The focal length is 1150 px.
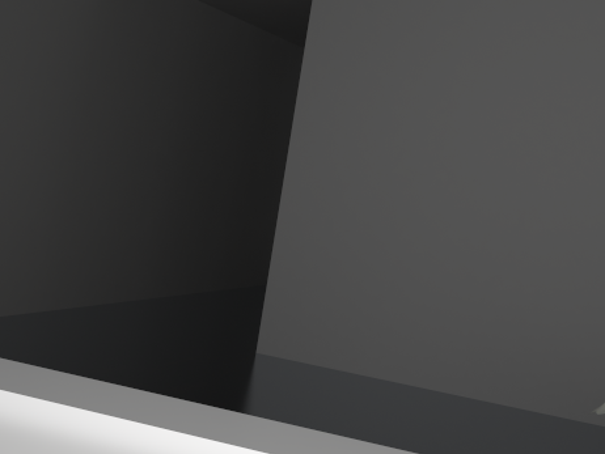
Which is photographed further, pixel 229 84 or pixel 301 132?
pixel 229 84

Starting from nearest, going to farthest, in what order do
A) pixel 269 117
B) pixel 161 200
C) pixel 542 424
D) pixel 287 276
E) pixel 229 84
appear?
pixel 542 424 < pixel 287 276 < pixel 161 200 < pixel 229 84 < pixel 269 117

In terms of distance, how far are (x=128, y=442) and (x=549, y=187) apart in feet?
18.8

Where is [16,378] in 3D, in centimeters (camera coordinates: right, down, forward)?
(-25, 13, 103)

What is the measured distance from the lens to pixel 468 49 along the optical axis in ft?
21.6

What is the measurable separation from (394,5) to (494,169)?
1139 millimetres

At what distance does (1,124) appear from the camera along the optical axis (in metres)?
6.61

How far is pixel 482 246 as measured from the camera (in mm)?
6556

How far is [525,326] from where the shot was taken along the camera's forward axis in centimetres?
647

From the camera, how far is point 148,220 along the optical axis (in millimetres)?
8482

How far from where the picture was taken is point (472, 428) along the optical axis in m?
5.74

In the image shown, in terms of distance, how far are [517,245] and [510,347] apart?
0.58 metres

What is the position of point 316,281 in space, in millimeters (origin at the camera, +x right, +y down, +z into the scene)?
(85, 326, 6894)

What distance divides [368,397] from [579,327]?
1.26 metres

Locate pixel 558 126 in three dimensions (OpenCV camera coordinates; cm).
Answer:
(144, -57, 641)

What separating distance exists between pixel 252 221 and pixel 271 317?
135 inches

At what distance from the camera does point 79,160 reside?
24.4ft

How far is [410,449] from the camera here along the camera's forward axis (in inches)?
200

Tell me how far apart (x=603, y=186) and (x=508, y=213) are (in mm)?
549

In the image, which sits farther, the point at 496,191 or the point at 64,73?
the point at 64,73

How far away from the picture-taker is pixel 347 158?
683 centimetres

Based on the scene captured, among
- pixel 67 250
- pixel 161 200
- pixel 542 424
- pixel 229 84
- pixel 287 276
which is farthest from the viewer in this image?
pixel 229 84

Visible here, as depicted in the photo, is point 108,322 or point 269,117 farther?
point 269,117
